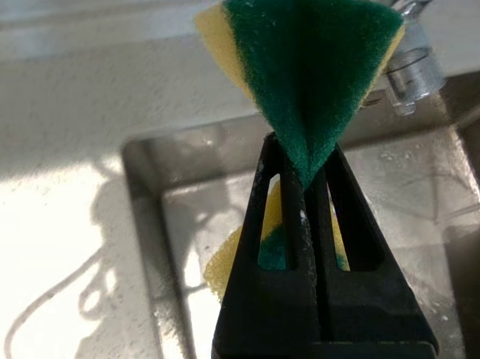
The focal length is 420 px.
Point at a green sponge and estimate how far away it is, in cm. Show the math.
Pixel: (301, 41)
Endpoints: (254, 100), (388, 7)
Span in the image = sqrt((388 - 254)**2 + (100 - 7)**2) = 163 px
Actual span ~ 3.4 cm
Depth = focal length * actual span / span in the image = 420 * 3.4 / 163 = 8.8 cm
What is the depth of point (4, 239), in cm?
32.6
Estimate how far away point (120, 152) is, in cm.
36.1
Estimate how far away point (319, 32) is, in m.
0.087
